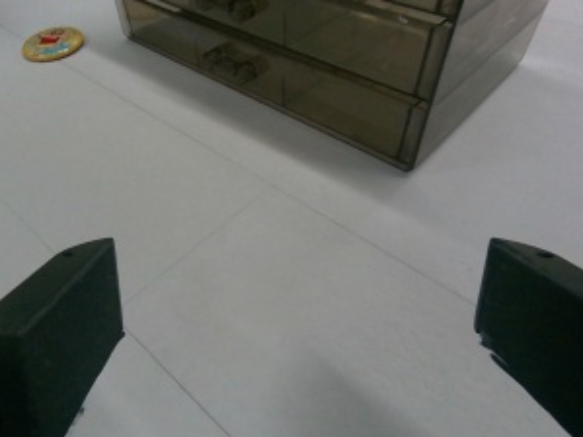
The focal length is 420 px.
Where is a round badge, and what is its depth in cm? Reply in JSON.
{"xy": [57, 43], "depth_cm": 29.9}
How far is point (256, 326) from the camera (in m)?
0.154
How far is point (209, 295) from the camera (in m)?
0.164
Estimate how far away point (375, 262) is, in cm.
16.9
